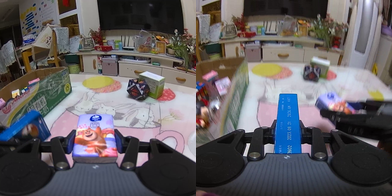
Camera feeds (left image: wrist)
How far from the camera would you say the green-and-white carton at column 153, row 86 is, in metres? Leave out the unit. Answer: 0.324
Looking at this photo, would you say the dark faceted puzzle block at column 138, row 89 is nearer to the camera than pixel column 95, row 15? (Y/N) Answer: Y
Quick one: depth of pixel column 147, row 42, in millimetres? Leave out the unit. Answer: 1067
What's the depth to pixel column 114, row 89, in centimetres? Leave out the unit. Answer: 41.0
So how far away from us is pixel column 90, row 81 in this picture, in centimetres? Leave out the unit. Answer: 49.2
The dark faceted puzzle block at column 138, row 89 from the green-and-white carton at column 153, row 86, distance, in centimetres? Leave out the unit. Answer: 5.8
